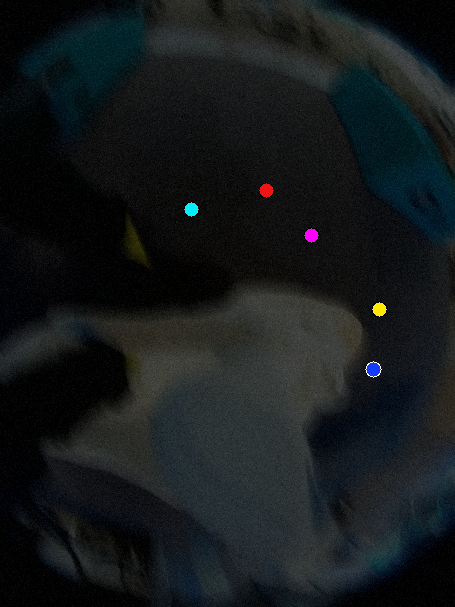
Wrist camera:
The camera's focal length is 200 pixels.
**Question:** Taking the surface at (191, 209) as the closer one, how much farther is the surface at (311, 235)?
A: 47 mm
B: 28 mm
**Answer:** B

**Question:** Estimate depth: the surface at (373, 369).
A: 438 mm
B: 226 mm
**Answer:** B

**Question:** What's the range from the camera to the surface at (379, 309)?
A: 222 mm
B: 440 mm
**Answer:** A

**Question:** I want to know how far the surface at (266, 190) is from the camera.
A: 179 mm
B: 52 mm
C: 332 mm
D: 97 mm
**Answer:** A

